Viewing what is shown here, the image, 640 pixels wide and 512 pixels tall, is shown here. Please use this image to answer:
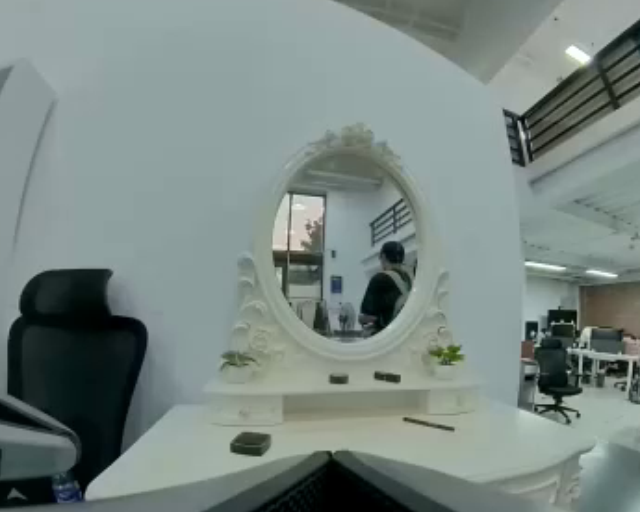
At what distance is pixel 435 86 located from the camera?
1.035 meters

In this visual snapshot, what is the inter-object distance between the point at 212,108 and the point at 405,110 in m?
0.661

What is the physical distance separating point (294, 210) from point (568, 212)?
136.74 inches

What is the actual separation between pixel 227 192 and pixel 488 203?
0.902 meters

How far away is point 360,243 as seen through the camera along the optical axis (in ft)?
2.892

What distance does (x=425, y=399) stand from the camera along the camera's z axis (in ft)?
2.121

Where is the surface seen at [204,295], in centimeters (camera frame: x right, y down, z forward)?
(-34.3, 11.0, 80.3)

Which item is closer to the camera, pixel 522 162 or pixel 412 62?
pixel 412 62

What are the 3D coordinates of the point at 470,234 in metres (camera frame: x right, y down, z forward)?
(0.507, -0.088, 0.894)

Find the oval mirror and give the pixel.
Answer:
(347, 269)

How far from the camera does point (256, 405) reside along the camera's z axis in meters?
0.565

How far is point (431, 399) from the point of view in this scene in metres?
0.634

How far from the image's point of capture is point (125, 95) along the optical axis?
897 mm

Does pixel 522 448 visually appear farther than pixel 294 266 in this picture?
No

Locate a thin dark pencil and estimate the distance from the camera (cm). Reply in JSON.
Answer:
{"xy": [427, 423], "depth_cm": 56.1}

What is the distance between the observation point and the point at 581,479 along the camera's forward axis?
368mm

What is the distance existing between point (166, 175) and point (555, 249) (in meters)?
4.696

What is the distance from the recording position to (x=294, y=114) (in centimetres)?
92.2

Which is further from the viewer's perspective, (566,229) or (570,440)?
(566,229)
